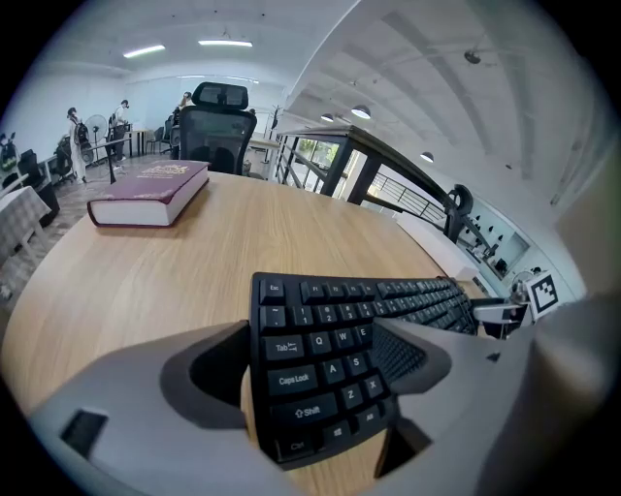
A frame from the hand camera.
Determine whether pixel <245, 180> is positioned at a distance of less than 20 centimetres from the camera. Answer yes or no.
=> No.
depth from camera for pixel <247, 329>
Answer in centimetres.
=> 8.3 centimetres.
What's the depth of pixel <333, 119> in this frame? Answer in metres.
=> 4.653 metres.
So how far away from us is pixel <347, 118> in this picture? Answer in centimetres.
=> 465.5 centimetres.
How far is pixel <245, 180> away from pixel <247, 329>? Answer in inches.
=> 15.9 inches.
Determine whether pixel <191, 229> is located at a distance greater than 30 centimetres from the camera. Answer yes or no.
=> No.
